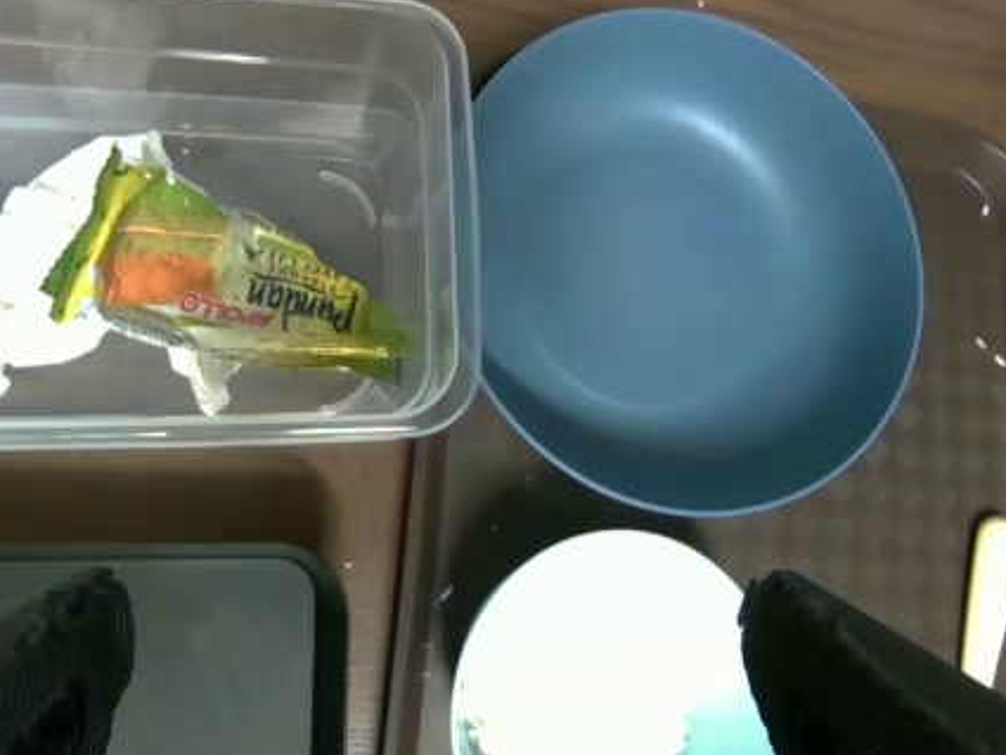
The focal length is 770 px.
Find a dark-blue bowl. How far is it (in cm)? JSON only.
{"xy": [701, 242], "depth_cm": 35.1}
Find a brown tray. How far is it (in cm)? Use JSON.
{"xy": [964, 457], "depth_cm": 35.6}
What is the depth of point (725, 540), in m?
0.328
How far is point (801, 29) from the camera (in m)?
0.384
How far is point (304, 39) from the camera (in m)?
0.248
